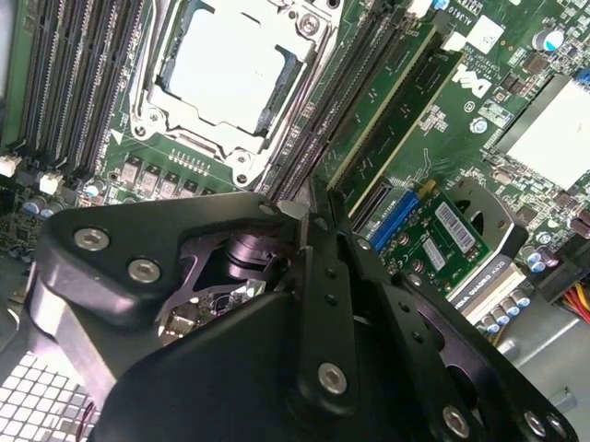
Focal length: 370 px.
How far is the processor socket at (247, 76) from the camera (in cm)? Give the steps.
Actual span ≈ 7.2 cm
Opposite edges: (155, 32), (304, 103)
Span in the image = √((304 − 155)² + (103 − 32)²) = 165 px
Distance from the camera = focal length × actual span ÷ span in the image = 370 × 7.2 ÷ 165 = 16.1 cm
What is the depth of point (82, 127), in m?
0.181
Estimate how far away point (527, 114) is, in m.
0.175
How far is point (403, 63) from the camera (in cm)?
15.2
